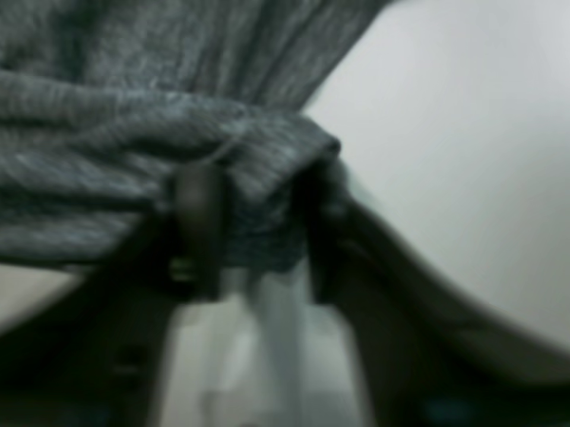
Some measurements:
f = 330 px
Query: Pick the farther one: point (50, 242) or point (480, 108).
[A] point (50, 242) [B] point (480, 108)
Result: B
Query: Estimate, in the real 3D scene, the distance from point (266, 322) to point (480, 108).
[A] 7.5 cm [B] 11.7 cm
Result: B
Query: Checking: how far is point (50, 242) from point (544, 29)?
[A] 20.3 cm [B] 9.0 cm [C] 13.5 cm
Result: A
